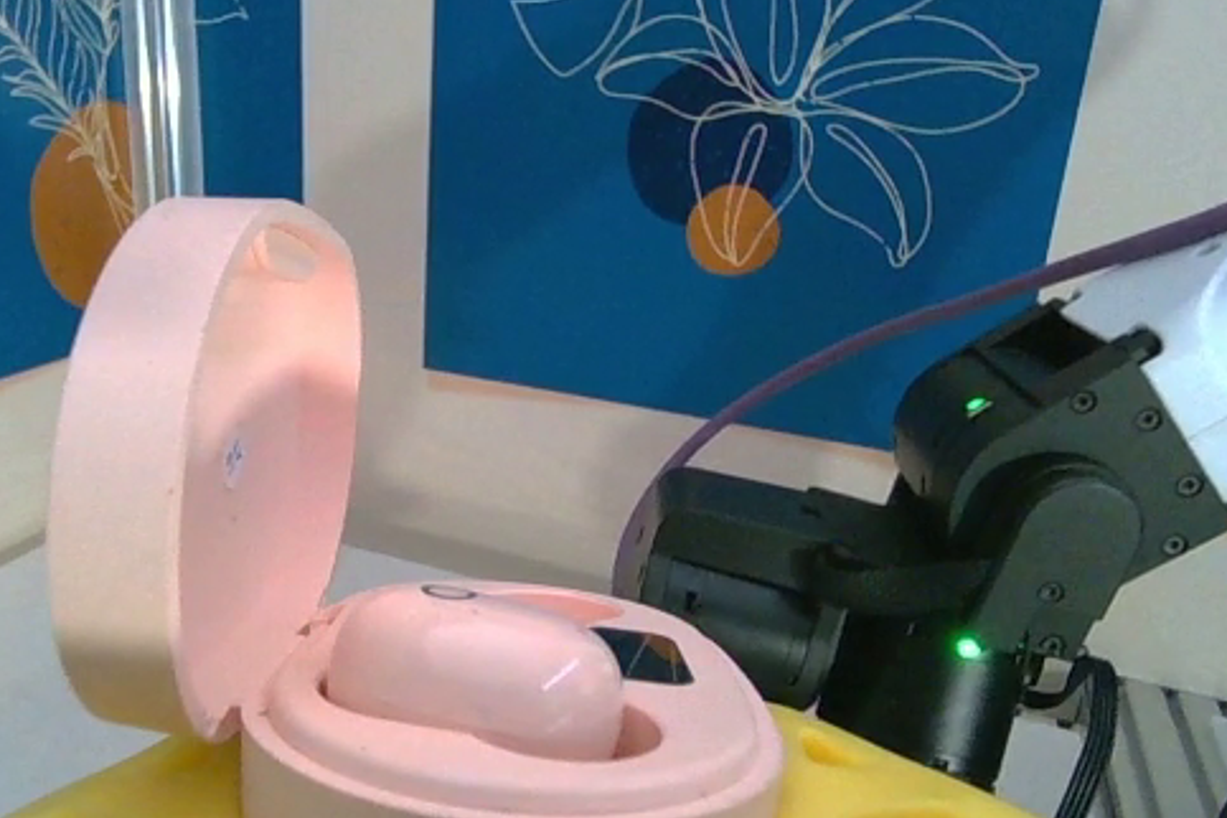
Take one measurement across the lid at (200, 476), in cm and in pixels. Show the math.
True size ≈ 3.6 cm
Endpoints: (164, 729), (240, 199)
Size in the image = √((240 - 164)² + (729 - 199)²) = 535 px
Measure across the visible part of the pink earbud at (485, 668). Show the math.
True size ≈ 2.0 cm
Endpoints: (339, 633), (620, 701)
Size in the image = √((620 - 339)² + (701 - 633)²) = 289 px
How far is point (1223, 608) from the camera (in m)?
0.607
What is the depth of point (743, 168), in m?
0.652
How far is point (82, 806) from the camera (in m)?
0.070
